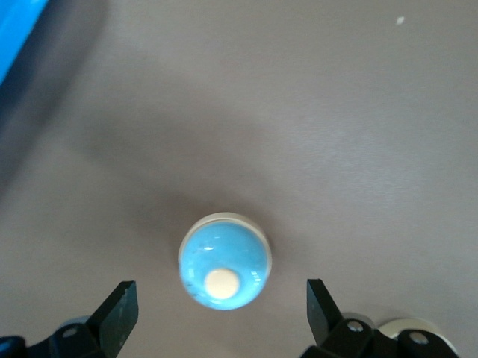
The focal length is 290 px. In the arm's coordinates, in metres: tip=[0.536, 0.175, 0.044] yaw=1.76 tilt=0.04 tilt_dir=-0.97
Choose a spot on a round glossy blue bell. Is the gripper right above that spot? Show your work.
Round glossy blue bell: pixel (224, 259)
Going straight down, the gripper lands at: (222, 279)
Gap right in the picture ≈ 0.001 m
Gap up in the picture ≈ 0.010 m
Picture right, in the arm's axes = (cos(yaw), sin(yaw)) = (cos(1.76), sin(1.76)) = (-0.188, 0.982)
Picture up, in the arm's axes = (-sin(yaw), cos(yaw)) = (-0.982, -0.188)
Move = gap right * picture right + gap up * picture up = 0.001 * (-0.188, 0.982) + 0.010 * (-0.982, -0.188) = (-0.010, -0.001) m
Target = tip + move = (0.536, 0.175) + (-0.010, -0.001) = (0.526, 0.174) m
Length of the move = sqrt((-0.010)^2 + (-0.001)^2) = 0.010 m
Lined up (within 0.02 m)? 0.010 < 0.02, so yes
